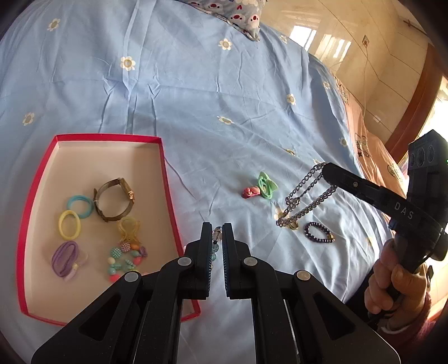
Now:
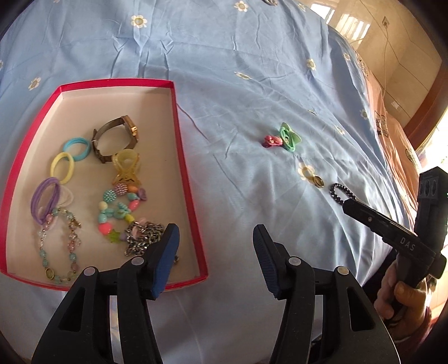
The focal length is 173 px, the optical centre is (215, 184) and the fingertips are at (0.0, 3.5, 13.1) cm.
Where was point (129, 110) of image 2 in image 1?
[123, 166]
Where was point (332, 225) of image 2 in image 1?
[304, 263]
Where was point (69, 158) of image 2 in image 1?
[74, 216]
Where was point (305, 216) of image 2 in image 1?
[279, 259]
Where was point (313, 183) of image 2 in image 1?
[288, 226]
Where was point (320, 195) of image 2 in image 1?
[294, 237]
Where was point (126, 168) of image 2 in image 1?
[128, 231]
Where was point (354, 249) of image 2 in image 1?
[326, 280]
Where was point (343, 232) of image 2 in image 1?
[314, 268]
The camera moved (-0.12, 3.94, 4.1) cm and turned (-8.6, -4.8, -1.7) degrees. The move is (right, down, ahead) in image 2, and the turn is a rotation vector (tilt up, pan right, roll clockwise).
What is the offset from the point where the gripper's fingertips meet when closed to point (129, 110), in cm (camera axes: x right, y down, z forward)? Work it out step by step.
In image 1: (123, 166)
Lens distortion: too large to triangulate
Estimated depth ≈ 21.5 cm
Right of the camera ≈ -12.7 cm
Down from the camera ≈ -10.8 cm
From the fingertips = (right, down, depth) − fingertips = (-12.7, -10.8, 21.5) − (0.0, 3.5, 13.1) = (-12.7, -14.3, 8.4) cm
Would closing now pinch that exact spot? no
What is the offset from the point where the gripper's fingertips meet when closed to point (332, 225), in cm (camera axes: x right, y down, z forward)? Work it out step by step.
In image 1: (304, 263)
Lens distortion: too large to triangulate
Estimated depth ≈ 18.9 cm
Right of the camera ≈ 15.7 cm
Down from the camera ≈ 5.6 cm
From the fingertips = (right, down, depth) − fingertips = (15.7, 5.6, 18.9) − (0.0, 3.5, 13.1) = (15.7, 2.1, 5.8) cm
Would closing now pinch that exact spot? no
